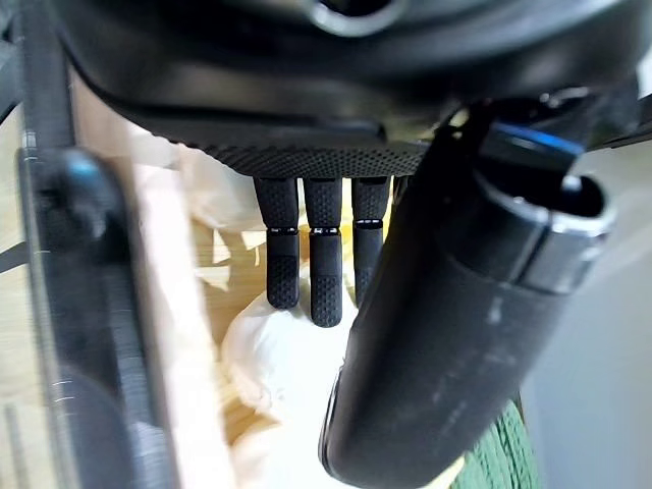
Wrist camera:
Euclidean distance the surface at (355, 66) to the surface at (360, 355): 2 in
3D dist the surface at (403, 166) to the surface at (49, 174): 5 in
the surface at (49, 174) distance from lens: 5 in
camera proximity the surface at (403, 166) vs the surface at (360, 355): the surface at (360, 355)
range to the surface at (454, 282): 2 in
